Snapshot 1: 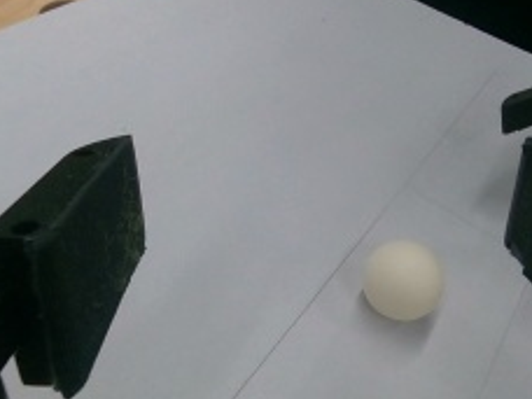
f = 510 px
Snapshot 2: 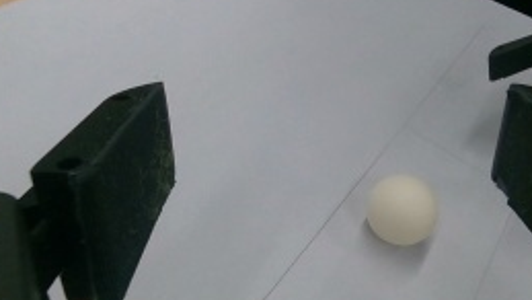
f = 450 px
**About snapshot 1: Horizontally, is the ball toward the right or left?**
Right

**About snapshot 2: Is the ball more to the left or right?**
Right

